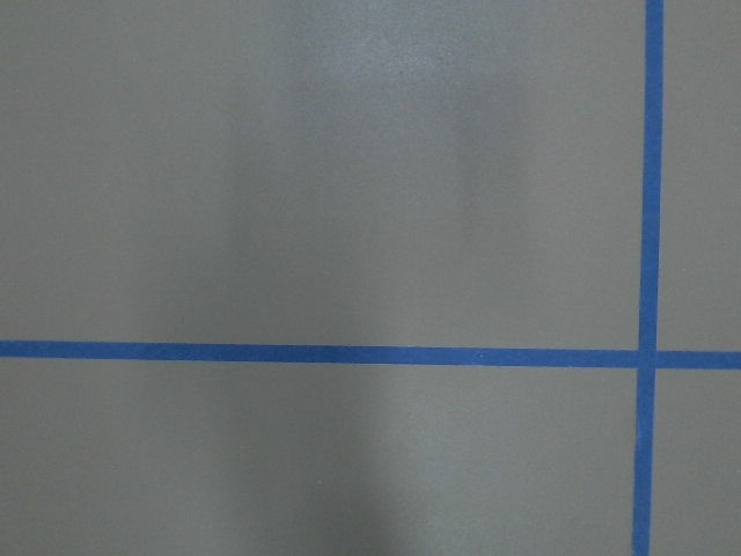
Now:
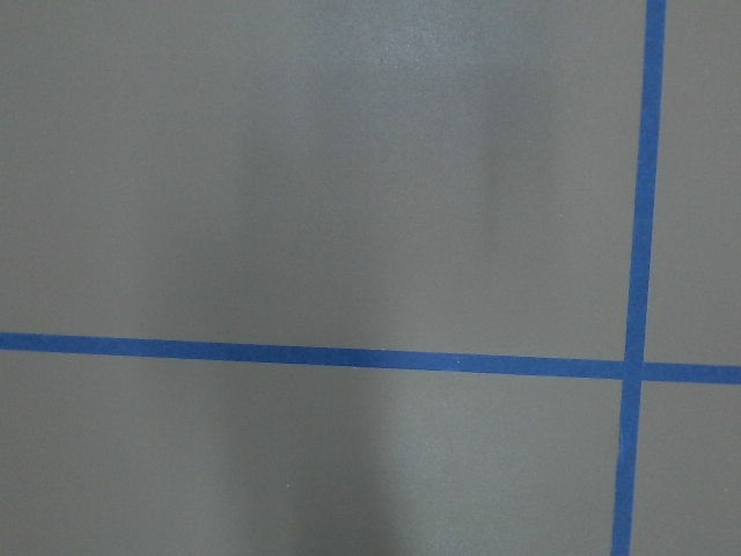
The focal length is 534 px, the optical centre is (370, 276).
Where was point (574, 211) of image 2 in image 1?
[586, 209]
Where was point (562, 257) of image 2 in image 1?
[575, 253]
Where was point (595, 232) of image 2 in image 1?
[606, 228]
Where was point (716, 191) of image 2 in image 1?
[717, 187]
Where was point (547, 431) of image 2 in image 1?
[567, 421]
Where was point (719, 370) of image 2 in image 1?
[727, 356]
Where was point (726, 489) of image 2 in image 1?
out of view
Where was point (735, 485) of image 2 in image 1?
out of view
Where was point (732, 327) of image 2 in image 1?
out of view
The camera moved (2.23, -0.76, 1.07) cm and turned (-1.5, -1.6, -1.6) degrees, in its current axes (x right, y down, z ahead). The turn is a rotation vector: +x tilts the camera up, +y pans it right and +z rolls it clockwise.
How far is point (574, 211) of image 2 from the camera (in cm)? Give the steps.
Same point in image 1: (586, 209)
Lens distortion: small
With the camera's turn undone = (586, 209) rotated by (1.5, 1.6, 1.6) degrees = (606, 200)
Parallax in x = 606 - 574 = 32 px
Pixels from centre = 606 - 370 = 236 px
Depth = (focal length · move right - pixels from centre · move ahead) / parallax = (534 · 2.23 - 236 · 1.07) / 32 = (1190.82 - 252.52) / 32 = 938.3 / 32 = 29.3 cm
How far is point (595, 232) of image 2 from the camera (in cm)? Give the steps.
Same point in image 1: (606, 228)
Lens distortion: small
With the camera's turn undone = (606, 228) rotated by (1.5, 1.6, 1.6) degrees = (626, 220)
Parallax in x = 626 - 595 = 31 px
Pixels from centre = 626 - 370 = 256 px
Depth = (focal length · move right - pixels from centre · move ahead) / parallax = (534 · 2.23 - 256 · 1.07) / 31 = (1190.82 - 273.92) / 31 = 916.9 / 31 = 29.6 cm
